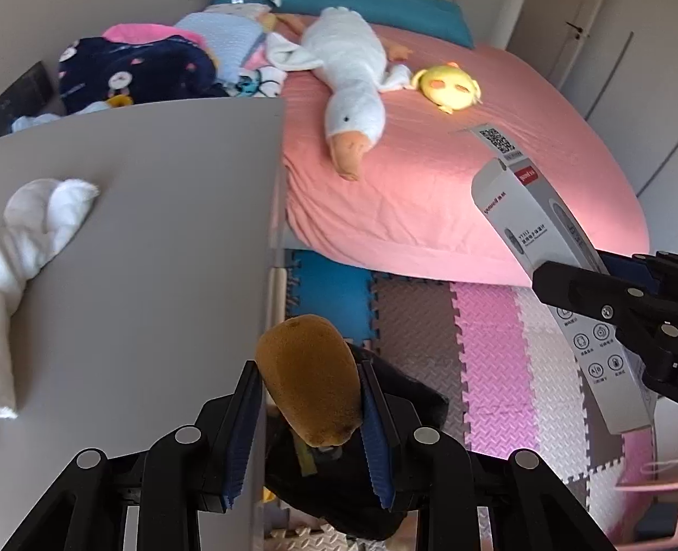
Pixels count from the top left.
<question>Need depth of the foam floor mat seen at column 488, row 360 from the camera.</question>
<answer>40.0 in</answer>
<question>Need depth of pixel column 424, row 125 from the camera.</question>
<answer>33.5 in</answer>
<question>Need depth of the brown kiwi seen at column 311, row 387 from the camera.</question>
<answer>3.7 in</answer>
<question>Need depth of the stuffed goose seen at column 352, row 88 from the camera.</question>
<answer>28.3 in</answer>
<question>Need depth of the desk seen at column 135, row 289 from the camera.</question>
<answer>7.2 in</answer>
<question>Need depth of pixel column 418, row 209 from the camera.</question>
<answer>33.2 in</answer>
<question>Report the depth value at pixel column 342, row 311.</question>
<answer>41.1 in</answer>
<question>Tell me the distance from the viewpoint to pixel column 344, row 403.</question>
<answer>3.8 in</answer>
